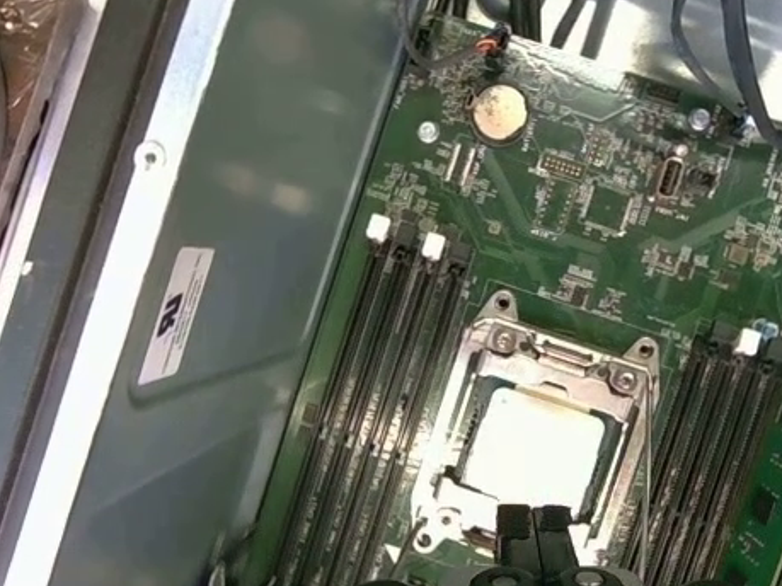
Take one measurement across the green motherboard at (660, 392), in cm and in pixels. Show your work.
True size ≈ 18.0 cm
Opposite edges: (645, 577), (686, 93)
Apparent size = √((686 - 645)² + (577 - 93)²) = 486 px
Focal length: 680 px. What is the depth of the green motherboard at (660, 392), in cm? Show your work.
Depth = focal length × true size / apparent size = 680 × 18.0 / 486 = 25.2 cm
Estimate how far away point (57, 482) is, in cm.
10.6
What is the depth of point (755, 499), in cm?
23.6
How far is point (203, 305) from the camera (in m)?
0.156
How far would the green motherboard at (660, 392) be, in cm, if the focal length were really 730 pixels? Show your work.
Depth = focal length × true size / apparent size = 730 × 18.0 / 486 = 27.0 cm
